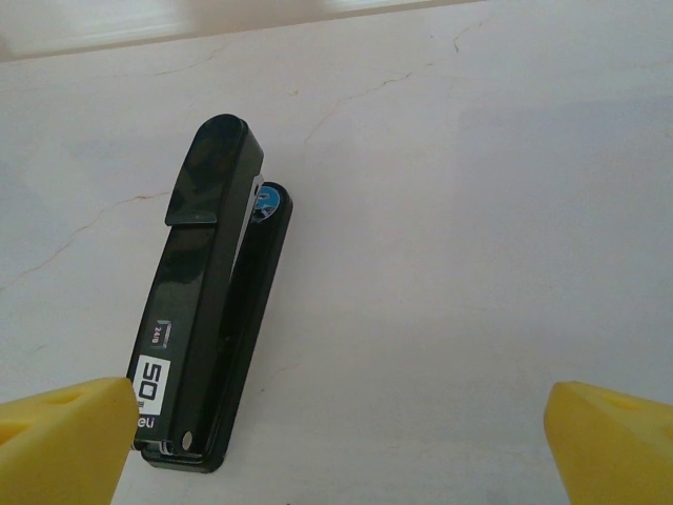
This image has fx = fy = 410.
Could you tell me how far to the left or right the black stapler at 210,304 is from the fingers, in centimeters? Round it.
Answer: 5 centimeters left
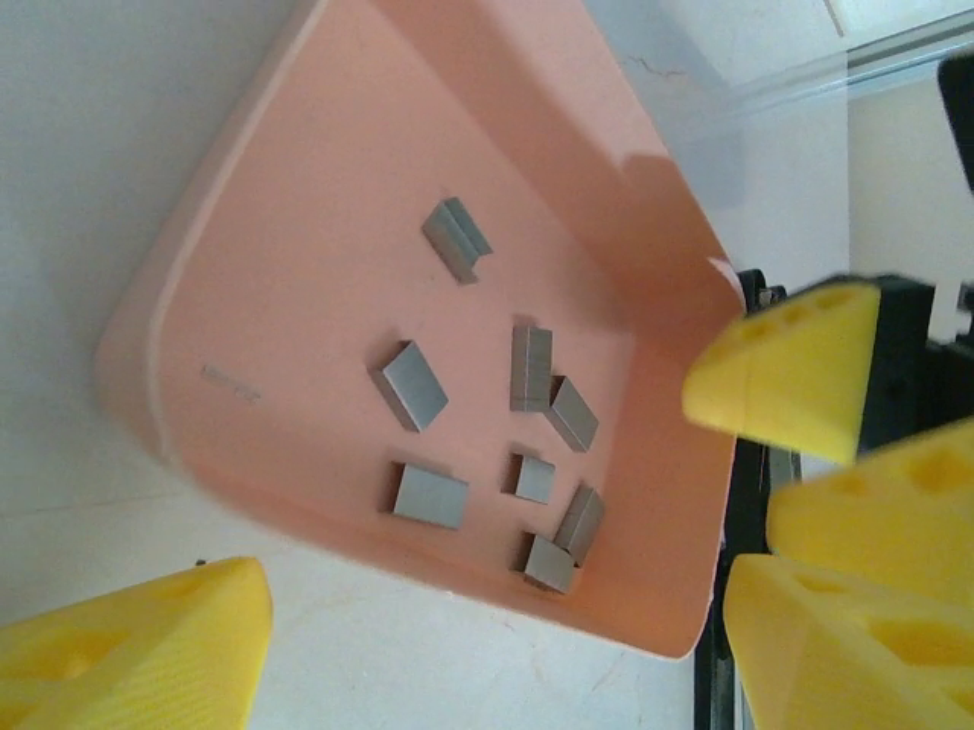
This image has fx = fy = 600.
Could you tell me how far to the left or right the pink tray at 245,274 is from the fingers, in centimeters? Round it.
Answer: 5 centimeters left
